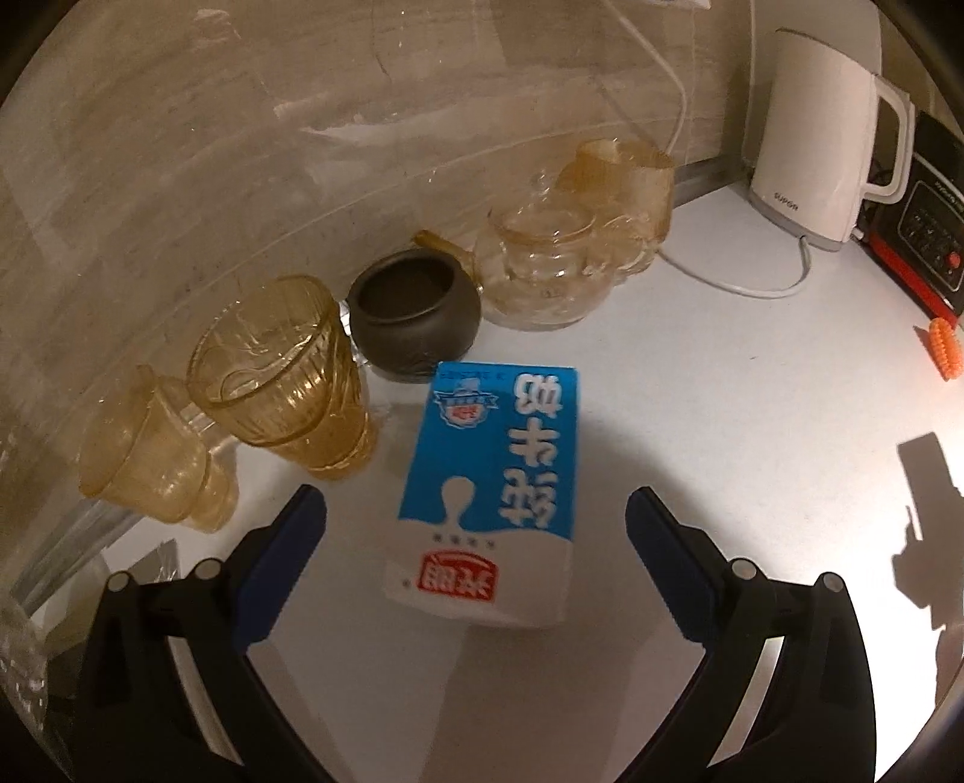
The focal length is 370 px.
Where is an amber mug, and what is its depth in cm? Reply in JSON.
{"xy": [626, 174], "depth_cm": 19.7}
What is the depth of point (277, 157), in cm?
13.6
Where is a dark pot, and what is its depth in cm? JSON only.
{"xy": [416, 319], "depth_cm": 17.5}
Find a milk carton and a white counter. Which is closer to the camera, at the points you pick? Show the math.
Milk carton: at (491, 482), depth ≈ 13.3 cm
White counter: at (723, 421), depth ≈ 17.4 cm
Comparison: 13.3 < 17.4
Answer: milk carton
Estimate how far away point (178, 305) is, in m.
0.149
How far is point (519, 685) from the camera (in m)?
0.118
